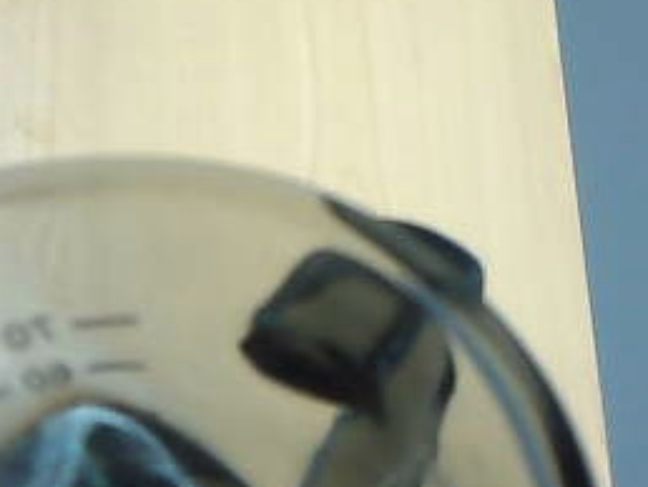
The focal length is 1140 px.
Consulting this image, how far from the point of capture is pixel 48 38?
375mm

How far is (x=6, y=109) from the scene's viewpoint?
14.20 inches

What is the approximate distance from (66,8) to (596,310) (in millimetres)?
365

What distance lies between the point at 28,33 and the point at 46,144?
37 mm

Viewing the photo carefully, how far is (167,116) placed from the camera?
0.412m

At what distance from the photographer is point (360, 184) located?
0.492 m

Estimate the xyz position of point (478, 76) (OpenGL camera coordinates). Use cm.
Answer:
(7.7, 8.4, -57.2)

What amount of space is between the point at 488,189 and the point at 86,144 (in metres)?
0.244

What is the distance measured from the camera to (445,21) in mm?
556

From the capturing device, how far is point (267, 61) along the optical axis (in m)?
0.455

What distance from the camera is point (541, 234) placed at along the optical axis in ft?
1.972

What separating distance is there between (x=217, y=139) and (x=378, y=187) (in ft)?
0.316

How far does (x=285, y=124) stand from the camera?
45.9cm

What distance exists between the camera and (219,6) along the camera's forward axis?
43.8 cm

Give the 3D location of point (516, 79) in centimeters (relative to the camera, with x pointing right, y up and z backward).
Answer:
(10.1, 8.6, -59.9)

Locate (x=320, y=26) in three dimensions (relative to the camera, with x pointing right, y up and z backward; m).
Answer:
(-0.001, 0.093, -0.483)
